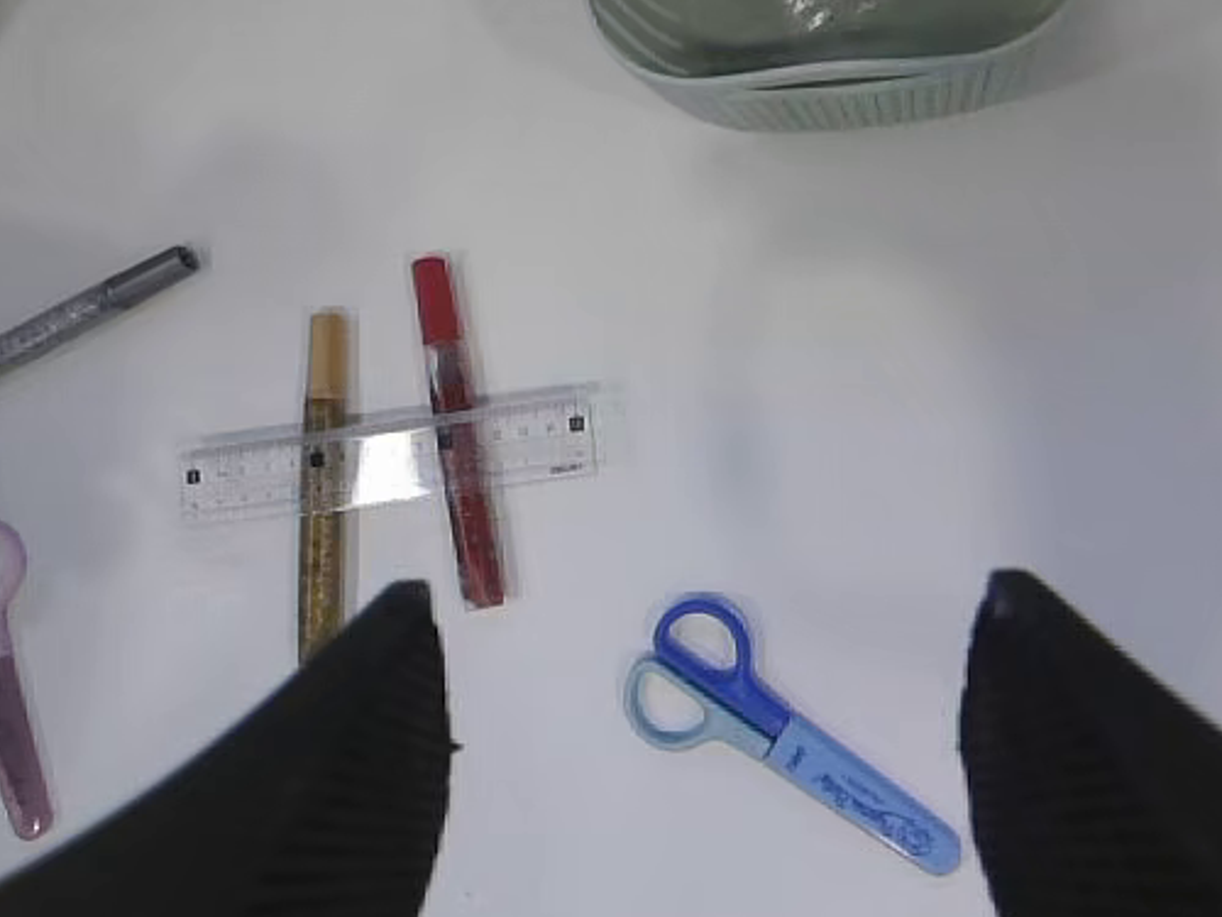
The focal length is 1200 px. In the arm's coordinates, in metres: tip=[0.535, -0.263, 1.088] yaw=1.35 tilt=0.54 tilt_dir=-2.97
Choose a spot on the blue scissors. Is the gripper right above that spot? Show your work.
Blue scissors: pixel (749, 720)
Spot straight below the gripper: (875, 484)
Gap right in the image ≈ -0.044 m
Gap up in the image ≈ -0.079 m
Image right, in the arm's axes = (cos(yaw), sin(yaw)) = (cos(1.35), sin(1.35)) = (0.219, 0.976)
Image up, in the arm's axes = (-sin(yaw), cos(yaw)) = (-0.976, 0.219)
Move = gap right * image right + gap up * image up = -0.044 * (0.219, 0.976) + (-0.079) * (-0.976, 0.219) = (0.067, -0.060) m
New position = tip + move = (0.535, -0.263) + (0.067, -0.060) = (0.602, -0.323) m
Length of the move = sqrt(0.067^2 + (-0.060)^2) = 0.090 m
Lined up (within 0.02 m)? 0.090 >= 0.02, so no
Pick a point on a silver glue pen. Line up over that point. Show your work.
Silver glue pen: pixel (76, 316)
Spot straight below the gripper: (875, 484)
Gap right in the image ≈ -0.312 m
Gap up in the image ≈ 0.067 m
Image right, in the arm's axes = (cos(yaw), sin(yaw)) = (cos(1.35), sin(1.35)) = (0.219, 0.976)
Image up, in the arm's axes = (-sin(yaw), cos(yaw)) = (-0.976, 0.219)
Move = gap right * image right + gap up * image up = -0.312 * (0.219, 0.976) + 0.067 * (-0.976, 0.219) = (-0.134, -0.290) m
New position = tip + move = (0.535, -0.263) + (-0.134, -0.290) = (0.401, -0.553) m
Length of the move = sqrt((-0.134)^2 + (-0.290)^2) = 0.319 m
Lined up to begin with (within 0.02 m)? 0.319 >= 0.02, so no
